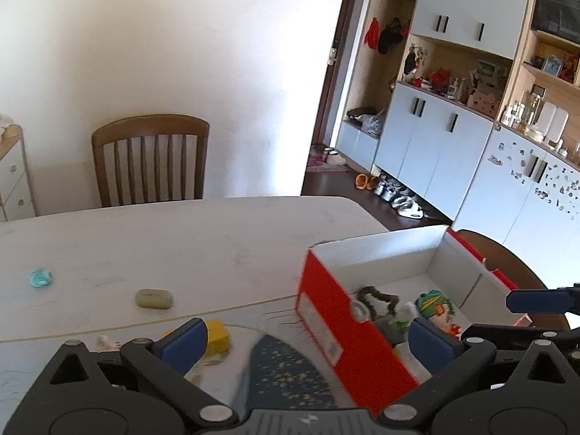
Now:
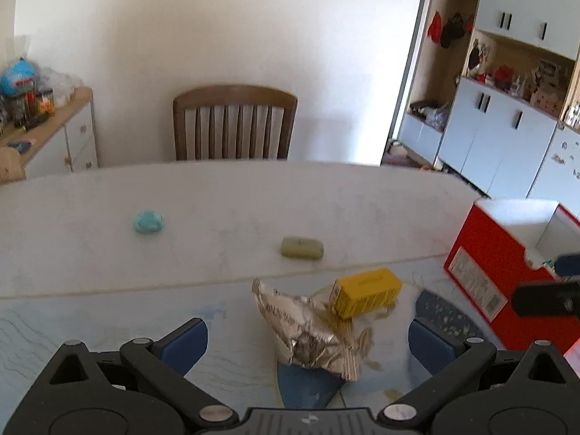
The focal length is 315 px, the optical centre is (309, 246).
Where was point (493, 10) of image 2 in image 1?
[429, 14]
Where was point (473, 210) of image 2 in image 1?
[309, 256]
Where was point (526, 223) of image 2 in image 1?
[400, 253]
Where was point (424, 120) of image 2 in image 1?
[360, 127]
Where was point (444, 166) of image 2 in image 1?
[381, 172]
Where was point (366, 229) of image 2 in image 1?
[224, 272]
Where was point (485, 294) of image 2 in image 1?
[326, 340]
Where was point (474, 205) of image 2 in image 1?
[310, 251]
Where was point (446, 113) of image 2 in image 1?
[382, 120]
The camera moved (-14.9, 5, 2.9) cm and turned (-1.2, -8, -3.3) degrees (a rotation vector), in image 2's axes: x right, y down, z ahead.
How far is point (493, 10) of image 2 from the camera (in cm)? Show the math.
Match in image 1: (429, 14)
Lens distortion: too large to triangulate
Estimated depth ≈ 159.9 cm
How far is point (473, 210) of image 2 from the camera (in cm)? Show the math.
Match in image 1: (309, 256)
Lens distortion: too large to triangulate
Estimated depth ≈ 34.3 cm
